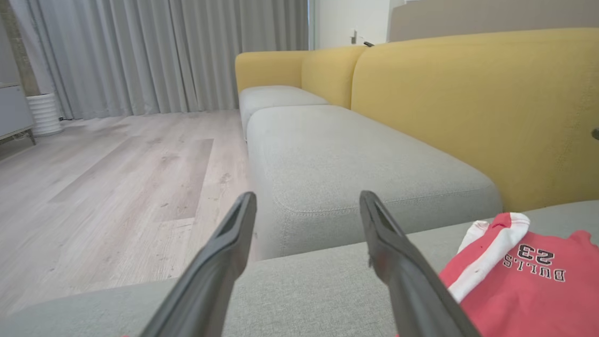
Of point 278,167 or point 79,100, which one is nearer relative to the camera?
point 278,167

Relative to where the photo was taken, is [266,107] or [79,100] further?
[79,100]

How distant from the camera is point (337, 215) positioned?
51.6 cm

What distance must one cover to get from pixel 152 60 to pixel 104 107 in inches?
31.08

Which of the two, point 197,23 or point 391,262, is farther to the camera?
point 197,23

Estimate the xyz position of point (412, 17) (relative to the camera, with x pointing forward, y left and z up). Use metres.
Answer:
(1.427, -0.621, 0.824)

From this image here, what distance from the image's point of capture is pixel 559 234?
1.142 ft

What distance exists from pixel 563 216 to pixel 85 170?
2111mm

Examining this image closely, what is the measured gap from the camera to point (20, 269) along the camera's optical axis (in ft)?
2.702

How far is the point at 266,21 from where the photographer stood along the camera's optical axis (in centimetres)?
315.7

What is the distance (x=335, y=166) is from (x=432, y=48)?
0.637m

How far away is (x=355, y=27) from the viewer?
2.063 meters

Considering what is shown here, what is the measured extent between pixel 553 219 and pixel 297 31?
11.171 ft

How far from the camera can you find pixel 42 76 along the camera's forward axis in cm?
269.0

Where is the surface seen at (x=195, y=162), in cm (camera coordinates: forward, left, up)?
(168.2, 65.5, 3.9)

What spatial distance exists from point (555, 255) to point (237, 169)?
4.715 feet

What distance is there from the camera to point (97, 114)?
306.3 cm

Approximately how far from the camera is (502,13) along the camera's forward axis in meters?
0.934

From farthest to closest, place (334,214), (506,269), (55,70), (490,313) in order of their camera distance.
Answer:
(55,70) > (334,214) > (506,269) > (490,313)

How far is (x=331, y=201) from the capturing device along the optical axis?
0.529m

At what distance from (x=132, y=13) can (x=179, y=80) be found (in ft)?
2.590

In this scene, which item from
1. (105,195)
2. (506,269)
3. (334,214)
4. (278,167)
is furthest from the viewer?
(105,195)

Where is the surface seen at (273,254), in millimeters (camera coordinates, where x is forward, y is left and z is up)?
(543, 53, -180)
